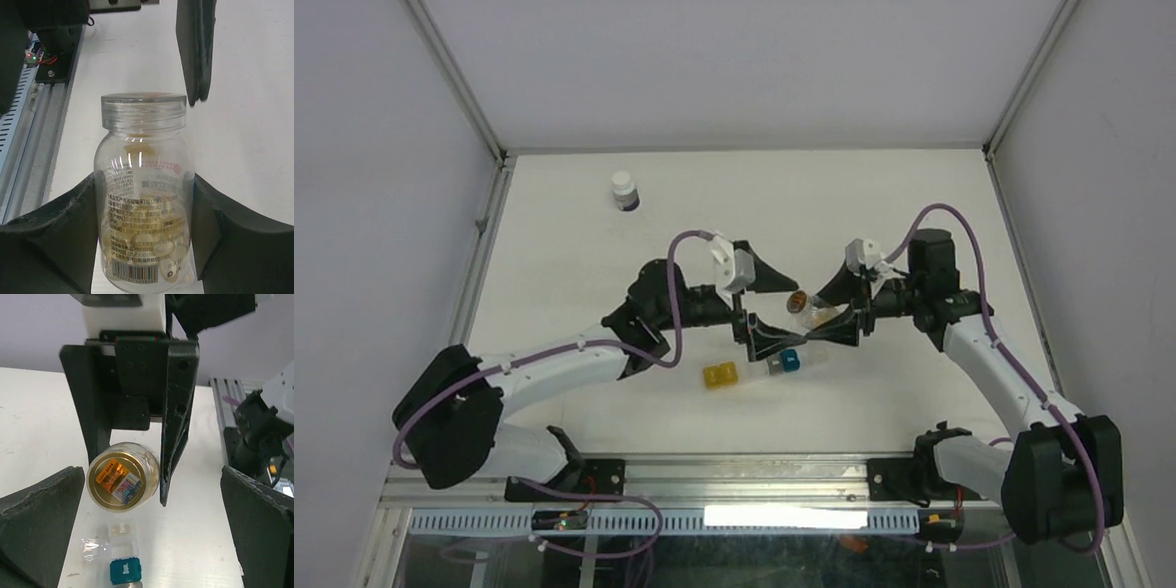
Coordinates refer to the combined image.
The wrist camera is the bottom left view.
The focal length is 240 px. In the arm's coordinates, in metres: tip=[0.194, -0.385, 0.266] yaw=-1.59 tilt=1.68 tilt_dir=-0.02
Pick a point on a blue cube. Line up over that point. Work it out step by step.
Blue cube: pixel (124, 571)
Where the gripper would land: (150, 474)
Gap right in the picture ≈ -0.023 m
Gap up in the picture ≈ 0.011 m (measured in the arm's xy plane; from this camera angle, the point appears below the landing spot)
Picture right, in the arm's axes = (cos(yaw), sin(yaw)) = (cos(-1.59), sin(-1.59)) = (-0.019, -1.000)
Picture up, in the arm's axes = (-sin(yaw), cos(yaw)) = (1.000, -0.019)
Move = gap right · picture right + gap up · picture up = -0.023 · (-0.019, -1.000) + 0.011 · (1.000, -0.019) = (0.011, 0.023) m
Target = tip + move = (0.194, -0.385) + (0.011, 0.023) = (0.205, -0.362) m
Distance to move = √(0.011² + 0.023²) = 0.025 m
Already lined up (within 0.02 m)? 0.025 ≥ 0.02, so no
